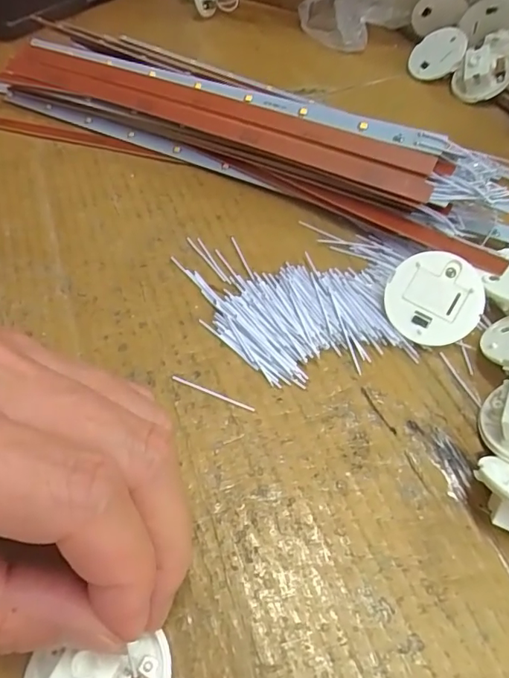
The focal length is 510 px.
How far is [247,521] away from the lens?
17.0 centimetres

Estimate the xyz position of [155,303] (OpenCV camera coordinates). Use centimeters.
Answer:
(-4.5, -1.6, 22.8)

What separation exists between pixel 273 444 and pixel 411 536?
0.056 meters

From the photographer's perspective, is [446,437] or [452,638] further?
[446,437]

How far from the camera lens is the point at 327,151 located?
0.245 meters

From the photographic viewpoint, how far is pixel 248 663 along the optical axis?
0.480 feet

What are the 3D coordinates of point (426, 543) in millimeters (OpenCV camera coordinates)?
(56, 67, 166)

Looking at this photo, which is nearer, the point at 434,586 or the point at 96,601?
the point at 96,601

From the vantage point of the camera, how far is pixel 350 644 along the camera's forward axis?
0.489 ft

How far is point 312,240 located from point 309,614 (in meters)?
0.164

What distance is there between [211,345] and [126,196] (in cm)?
11.2

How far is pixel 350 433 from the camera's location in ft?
0.625

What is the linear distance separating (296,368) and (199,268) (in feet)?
0.239

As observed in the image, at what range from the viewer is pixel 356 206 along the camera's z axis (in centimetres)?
24.9

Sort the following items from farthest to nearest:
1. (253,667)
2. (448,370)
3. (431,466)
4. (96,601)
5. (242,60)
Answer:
(242,60)
(448,370)
(431,466)
(253,667)
(96,601)

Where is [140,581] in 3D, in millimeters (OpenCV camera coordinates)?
(-27, 58, 120)

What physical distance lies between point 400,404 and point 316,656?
0.301 ft

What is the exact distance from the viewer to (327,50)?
377mm

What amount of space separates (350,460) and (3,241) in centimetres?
19.8

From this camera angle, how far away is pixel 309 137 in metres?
0.249

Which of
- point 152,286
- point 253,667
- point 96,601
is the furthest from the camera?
point 152,286

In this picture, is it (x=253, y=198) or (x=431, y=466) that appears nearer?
(x=431, y=466)

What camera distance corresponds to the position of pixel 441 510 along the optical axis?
173 mm
